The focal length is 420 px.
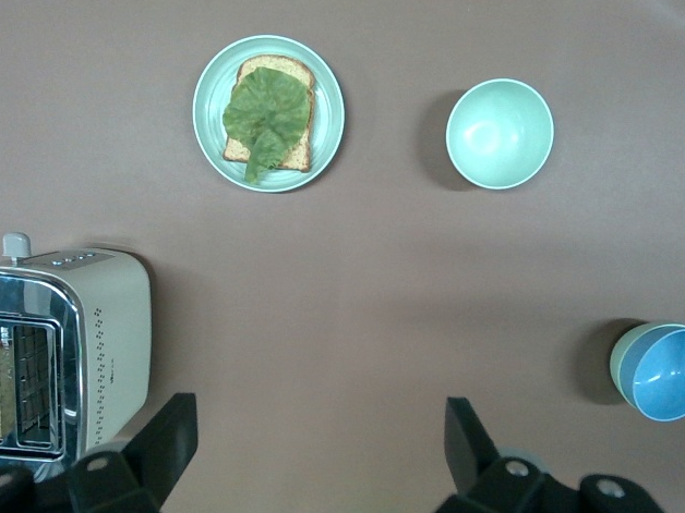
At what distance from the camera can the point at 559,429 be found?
64.2cm

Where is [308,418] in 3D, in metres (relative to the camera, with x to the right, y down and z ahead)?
(-0.053, 0.250, 0.647)

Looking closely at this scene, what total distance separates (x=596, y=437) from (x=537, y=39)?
59.3cm

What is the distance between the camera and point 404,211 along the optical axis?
23.49 inches

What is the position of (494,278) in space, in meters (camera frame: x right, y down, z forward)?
(0.220, 0.032, 0.608)

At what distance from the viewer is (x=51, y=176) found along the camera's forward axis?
0.596 m

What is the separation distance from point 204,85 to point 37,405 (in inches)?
17.27

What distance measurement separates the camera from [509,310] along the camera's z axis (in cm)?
61.5

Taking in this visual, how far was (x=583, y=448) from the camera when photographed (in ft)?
2.120

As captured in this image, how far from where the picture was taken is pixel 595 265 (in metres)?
0.603

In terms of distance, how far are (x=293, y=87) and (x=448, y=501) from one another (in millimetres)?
540

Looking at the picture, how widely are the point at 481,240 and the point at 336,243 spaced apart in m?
0.207

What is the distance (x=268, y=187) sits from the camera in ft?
1.900

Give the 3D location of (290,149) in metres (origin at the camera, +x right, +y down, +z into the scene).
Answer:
(-0.068, -0.141, 0.559)

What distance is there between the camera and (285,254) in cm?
60.9

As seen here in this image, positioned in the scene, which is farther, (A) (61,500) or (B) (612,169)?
(B) (612,169)

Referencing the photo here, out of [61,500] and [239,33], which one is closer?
[61,500]

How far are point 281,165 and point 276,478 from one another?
0.485 metres

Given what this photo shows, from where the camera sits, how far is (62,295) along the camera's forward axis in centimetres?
43.9

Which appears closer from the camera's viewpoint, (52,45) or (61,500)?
(61,500)

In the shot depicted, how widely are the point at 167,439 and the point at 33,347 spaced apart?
0.455 meters
